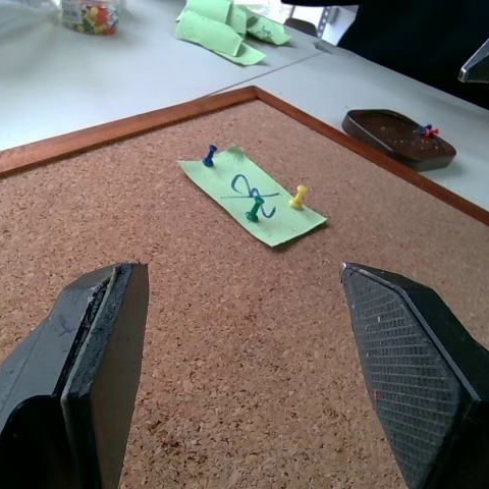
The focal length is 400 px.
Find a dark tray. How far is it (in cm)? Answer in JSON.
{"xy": [373, 129], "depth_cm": 33.7}
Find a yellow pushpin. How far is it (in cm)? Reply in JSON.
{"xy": [299, 197], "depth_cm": 24.0}
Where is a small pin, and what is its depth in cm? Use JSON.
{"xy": [425, 129], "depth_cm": 37.0}
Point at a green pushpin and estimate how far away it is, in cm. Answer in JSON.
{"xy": [255, 211], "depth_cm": 22.1}
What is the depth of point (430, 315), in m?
0.071
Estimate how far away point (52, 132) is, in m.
0.244
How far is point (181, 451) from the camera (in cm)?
12.5
